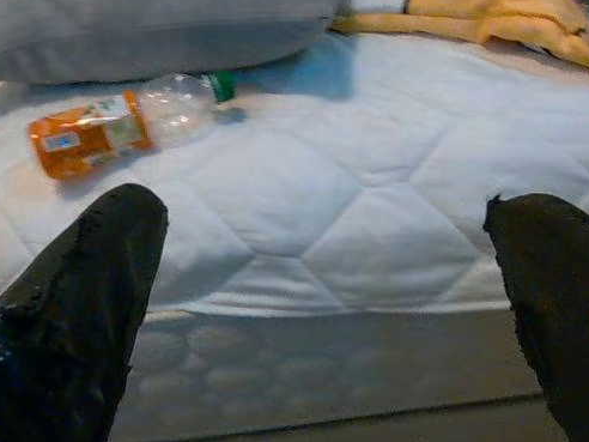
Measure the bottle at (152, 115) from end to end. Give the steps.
Physical span ≈ 16.7 cm
Edge pixels: (37, 156), (234, 87)
Span in the image = √((234 − 37)² + (156 − 87)²) = 209 px
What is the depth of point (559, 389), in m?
0.08
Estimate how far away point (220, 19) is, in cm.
41.1
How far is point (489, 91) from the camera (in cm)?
42.3
